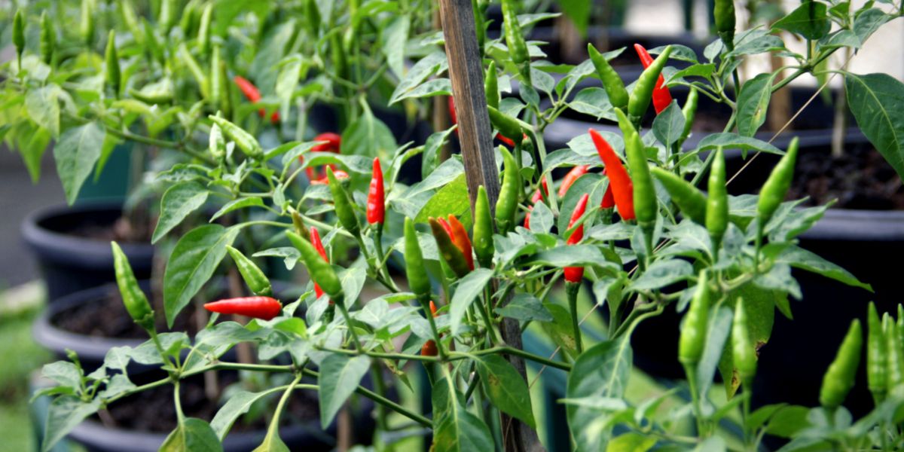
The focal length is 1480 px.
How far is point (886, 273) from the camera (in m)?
1.076
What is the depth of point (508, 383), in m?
0.784
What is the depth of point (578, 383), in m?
0.719
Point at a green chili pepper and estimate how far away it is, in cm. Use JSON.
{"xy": [876, 356], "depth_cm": 67.1}
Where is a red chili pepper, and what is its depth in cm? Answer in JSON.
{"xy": [615, 176], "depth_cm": 76.9}
